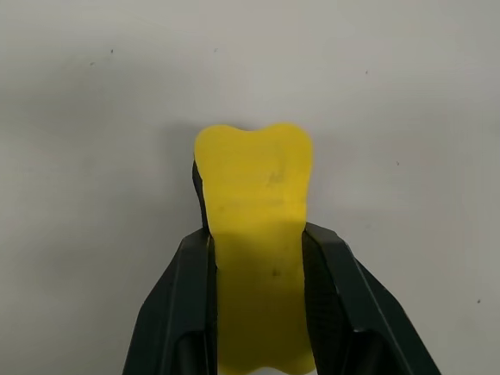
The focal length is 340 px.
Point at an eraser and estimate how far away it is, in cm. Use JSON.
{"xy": [257, 225], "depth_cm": 8.8}
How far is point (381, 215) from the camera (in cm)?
11.4
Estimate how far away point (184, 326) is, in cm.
6.2
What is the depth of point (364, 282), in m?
0.07
